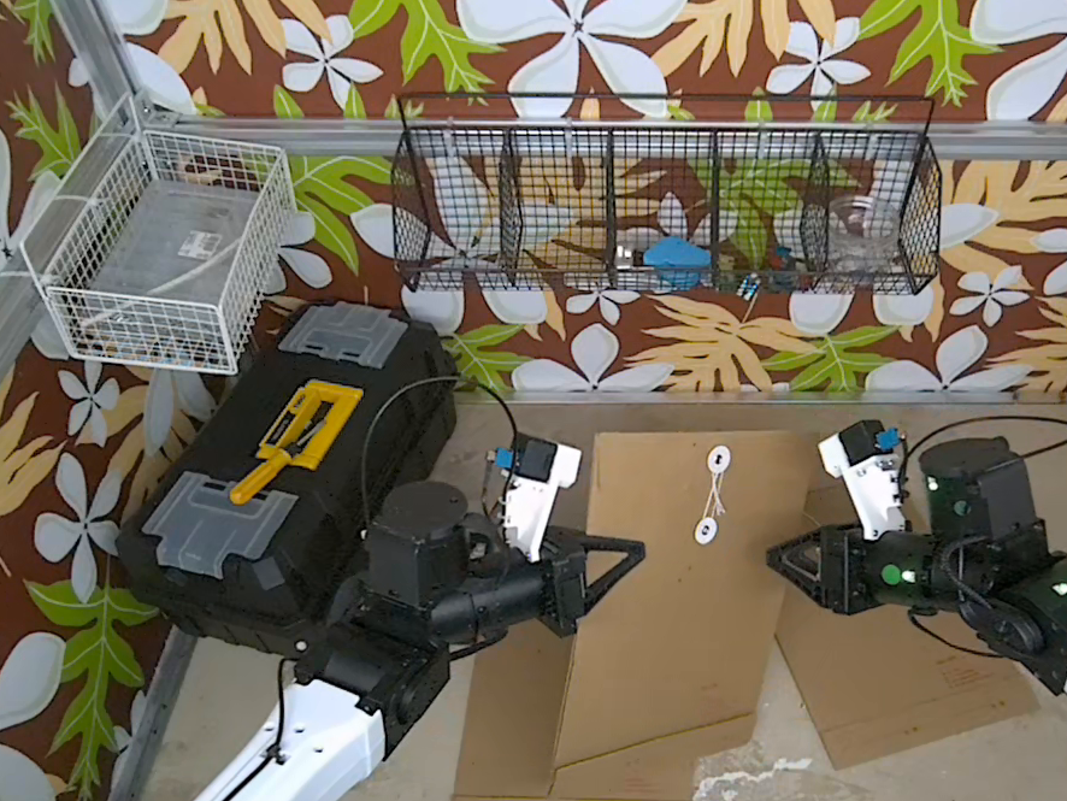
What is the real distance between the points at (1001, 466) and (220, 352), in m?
0.671
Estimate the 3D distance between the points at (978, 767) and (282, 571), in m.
0.727
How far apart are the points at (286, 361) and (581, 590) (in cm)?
54.6
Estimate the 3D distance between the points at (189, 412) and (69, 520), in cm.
26.8
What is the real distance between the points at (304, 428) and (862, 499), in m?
0.614
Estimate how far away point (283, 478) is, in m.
0.898
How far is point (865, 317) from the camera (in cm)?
116.8
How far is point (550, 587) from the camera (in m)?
0.650
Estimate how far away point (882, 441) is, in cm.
68.8
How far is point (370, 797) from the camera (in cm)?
88.8
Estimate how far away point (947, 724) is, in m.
0.935
